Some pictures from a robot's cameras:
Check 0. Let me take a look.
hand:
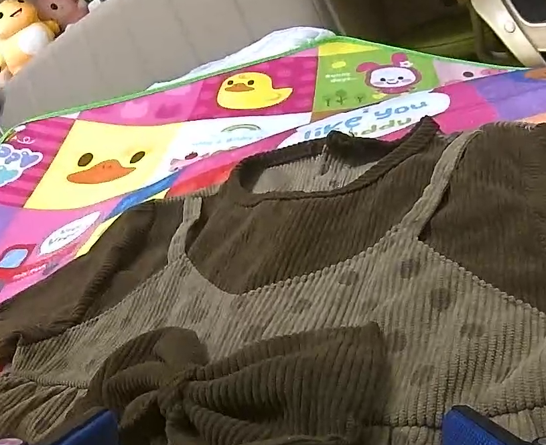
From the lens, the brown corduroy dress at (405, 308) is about 7.0 inches away.
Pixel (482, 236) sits 7.6 inches from the camera.
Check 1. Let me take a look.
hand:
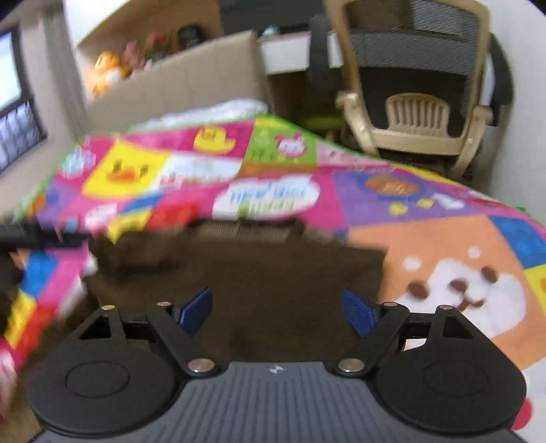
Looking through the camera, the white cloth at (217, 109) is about 37.8 inches away.
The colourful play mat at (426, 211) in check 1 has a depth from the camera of 10.6 inches.
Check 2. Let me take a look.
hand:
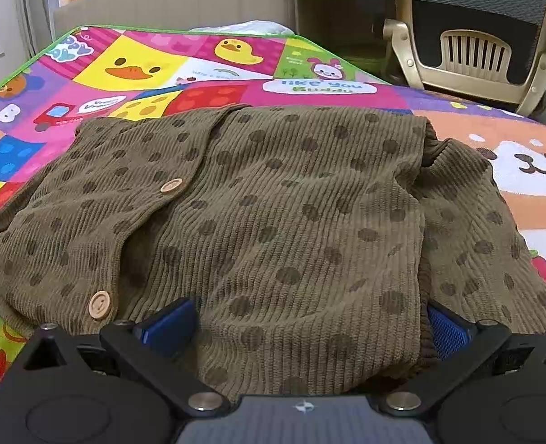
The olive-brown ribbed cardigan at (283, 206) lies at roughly 5.8 inches from the camera.
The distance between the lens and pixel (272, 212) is 5.8 inches.
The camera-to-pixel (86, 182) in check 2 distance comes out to 7.5 inches.
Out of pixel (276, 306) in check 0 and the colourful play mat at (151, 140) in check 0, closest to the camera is pixel (276, 306) in check 0.
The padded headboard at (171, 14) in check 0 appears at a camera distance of 49.5 inches.
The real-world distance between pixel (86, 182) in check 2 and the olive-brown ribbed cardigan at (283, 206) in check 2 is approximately 5.2 inches.
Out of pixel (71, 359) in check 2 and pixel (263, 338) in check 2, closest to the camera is pixel (71, 359) in check 2.
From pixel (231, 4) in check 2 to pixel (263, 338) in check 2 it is 50.8 inches.
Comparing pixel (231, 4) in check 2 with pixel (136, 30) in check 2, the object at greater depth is pixel (231, 4) in check 2.
